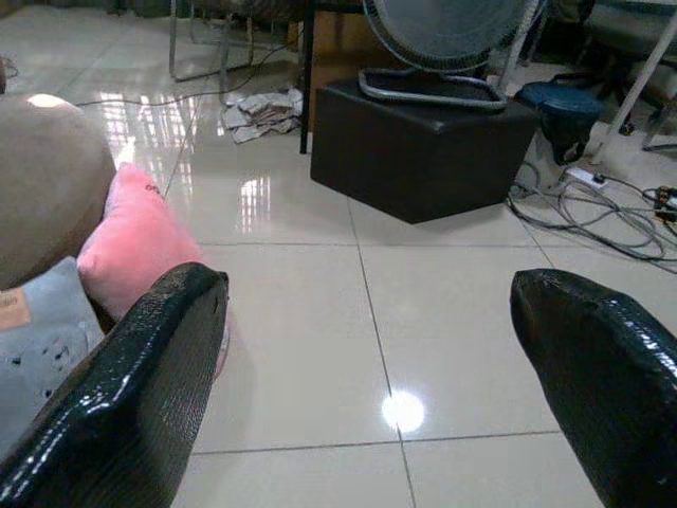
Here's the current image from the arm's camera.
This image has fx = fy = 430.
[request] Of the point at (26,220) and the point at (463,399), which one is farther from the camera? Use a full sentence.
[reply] From the camera's viewpoint, the farther of the point at (463,399) and the point at (26,220) is the point at (463,399).
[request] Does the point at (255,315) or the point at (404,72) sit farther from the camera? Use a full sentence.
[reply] Between the point at (255,315) and the point at (404,72), the one lying at greater depth is the point at (404,72).
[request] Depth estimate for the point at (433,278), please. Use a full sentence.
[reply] In this image, the depth of the point at (433,278) is roughly 105.1cm.
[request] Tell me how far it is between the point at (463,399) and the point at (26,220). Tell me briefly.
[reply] Straight-line distance, the point at (463,399) to the point at (26,220): 77.1cm.
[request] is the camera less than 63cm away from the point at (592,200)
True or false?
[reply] False.
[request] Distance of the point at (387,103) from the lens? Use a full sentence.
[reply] The camera's distance to the point at (387,103) comes out to 108.4cm.
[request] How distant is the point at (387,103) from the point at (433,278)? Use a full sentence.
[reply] The 3D distance between the point at (433,278) and the point at (387,103) comes to 45.6cm.
